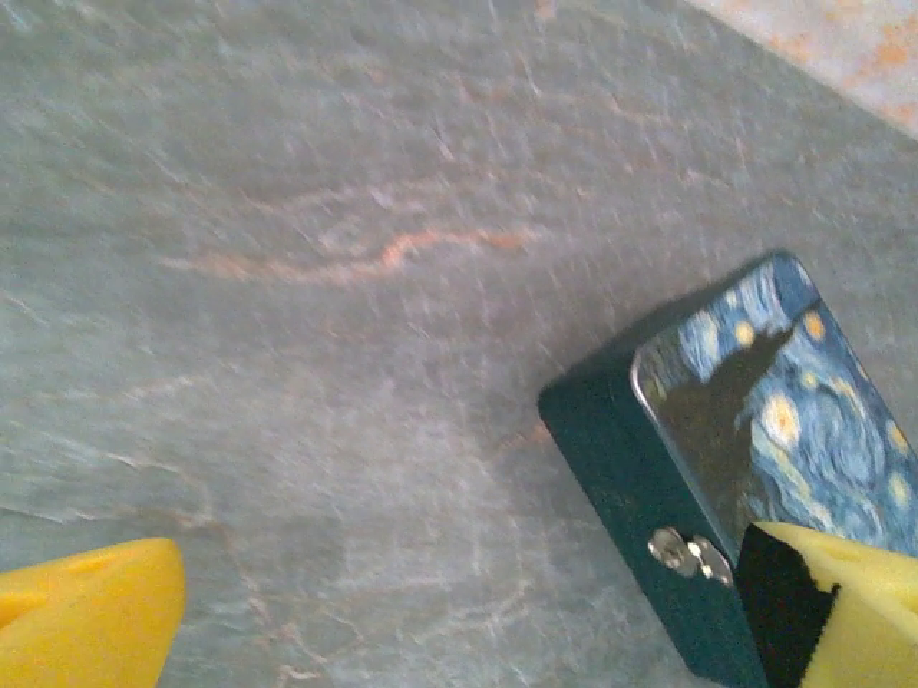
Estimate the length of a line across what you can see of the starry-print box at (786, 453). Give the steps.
Physical size ≈ 14.4 cm
Endpoints: (621, 551), (881, 398)
Apparent size = √((881 − 621)² + (551 − 398)²) = 302 px
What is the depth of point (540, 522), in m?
0.27
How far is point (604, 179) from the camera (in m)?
0.34
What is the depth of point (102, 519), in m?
0.20
